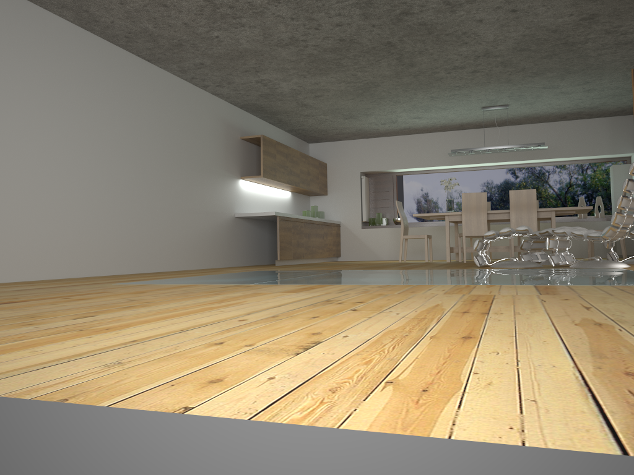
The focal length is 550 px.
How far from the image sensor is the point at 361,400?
76 cm

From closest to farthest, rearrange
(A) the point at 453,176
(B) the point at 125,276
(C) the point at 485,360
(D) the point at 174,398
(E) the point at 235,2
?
(D) the point at 174,398
(C) the point at 485,360
(E) the point at 235,2
(B) the point at 125,276
(A) the point at 453,176

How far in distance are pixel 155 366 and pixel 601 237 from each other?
5.12 meters

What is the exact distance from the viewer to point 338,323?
1570 millimetres

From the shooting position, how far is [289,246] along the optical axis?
337 inches

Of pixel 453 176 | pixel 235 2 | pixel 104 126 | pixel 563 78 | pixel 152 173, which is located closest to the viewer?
pixel 235 2

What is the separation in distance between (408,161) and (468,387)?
10.1 m

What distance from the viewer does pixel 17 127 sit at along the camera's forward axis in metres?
4.65

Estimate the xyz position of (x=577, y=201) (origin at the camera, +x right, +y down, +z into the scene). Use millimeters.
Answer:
(4776, -362, 10067)

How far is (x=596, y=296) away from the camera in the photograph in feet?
7.42

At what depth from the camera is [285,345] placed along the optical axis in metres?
1.22

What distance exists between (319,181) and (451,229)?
2686mm

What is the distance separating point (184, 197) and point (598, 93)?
6.14 metres

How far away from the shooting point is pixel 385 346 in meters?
1.19

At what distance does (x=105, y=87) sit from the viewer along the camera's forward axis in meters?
5.69

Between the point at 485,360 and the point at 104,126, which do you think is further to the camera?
the point at 104,126

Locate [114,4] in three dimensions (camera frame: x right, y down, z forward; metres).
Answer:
(-1.80, -1.94, 4.90)

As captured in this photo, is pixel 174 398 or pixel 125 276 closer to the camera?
pixel 174 398

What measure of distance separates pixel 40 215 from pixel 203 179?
9.16ft

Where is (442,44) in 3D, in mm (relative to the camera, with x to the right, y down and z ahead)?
(1374, -1939, 6012)

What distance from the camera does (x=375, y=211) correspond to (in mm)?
11263

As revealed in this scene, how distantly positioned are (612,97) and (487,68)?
2752mm

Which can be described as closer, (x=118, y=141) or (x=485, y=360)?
(x=485, y=360)
